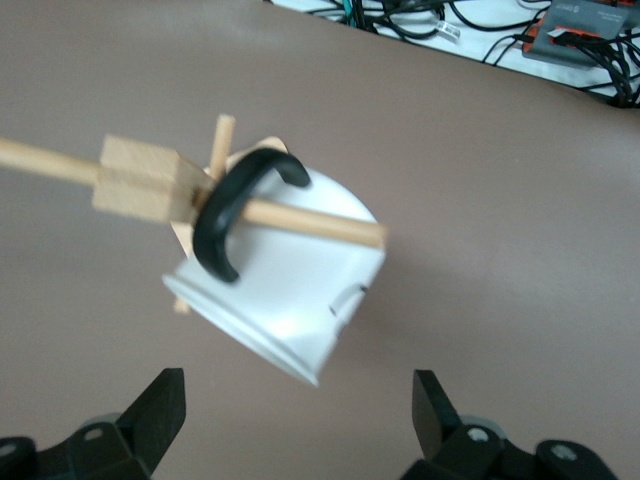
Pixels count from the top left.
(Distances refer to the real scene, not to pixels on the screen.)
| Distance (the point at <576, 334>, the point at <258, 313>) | 0.490 m |
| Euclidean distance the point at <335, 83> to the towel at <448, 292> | Towel not found |
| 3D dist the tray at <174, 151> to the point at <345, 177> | Not visible |
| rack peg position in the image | <311, 221> |
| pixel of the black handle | <221, 203> |
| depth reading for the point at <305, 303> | 0.183 m |
